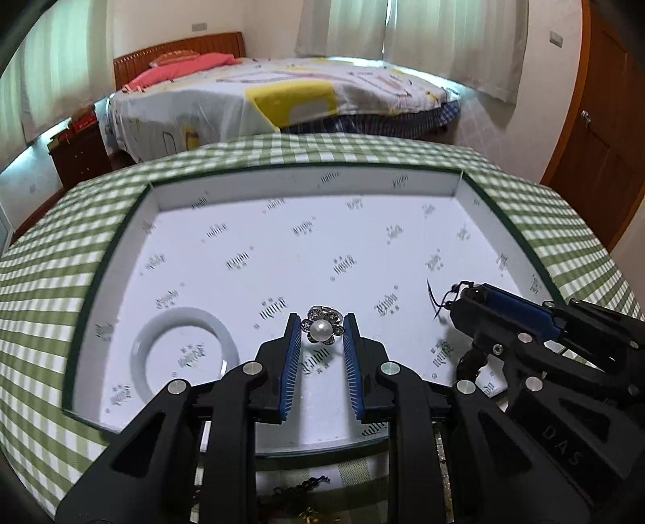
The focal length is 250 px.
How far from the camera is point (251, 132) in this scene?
0.369 metres

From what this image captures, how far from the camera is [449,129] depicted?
1.300 m

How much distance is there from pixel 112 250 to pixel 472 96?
1.730 meters

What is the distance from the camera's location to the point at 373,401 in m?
0.066

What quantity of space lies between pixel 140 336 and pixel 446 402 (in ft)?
0.547

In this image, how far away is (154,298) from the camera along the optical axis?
0.144 meters

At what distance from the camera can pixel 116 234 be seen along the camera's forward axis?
141mm

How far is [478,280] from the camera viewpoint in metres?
0.171

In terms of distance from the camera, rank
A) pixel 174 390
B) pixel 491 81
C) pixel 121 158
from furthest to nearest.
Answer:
pixel 121 158 → pixel 491 81 → pixel 174 390

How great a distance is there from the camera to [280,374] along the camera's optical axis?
0.077 metres

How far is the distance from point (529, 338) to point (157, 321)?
0.658 ft

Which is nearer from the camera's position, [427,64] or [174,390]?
[174,390]

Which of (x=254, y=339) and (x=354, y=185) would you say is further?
(x=354, y=185)

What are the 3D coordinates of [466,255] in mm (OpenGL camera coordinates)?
(124, 4, -190)

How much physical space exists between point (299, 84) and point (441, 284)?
449 millimetres

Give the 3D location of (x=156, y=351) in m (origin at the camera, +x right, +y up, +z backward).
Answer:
(-0.101, -0.056, -0.119)

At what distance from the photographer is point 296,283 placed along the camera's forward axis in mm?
162
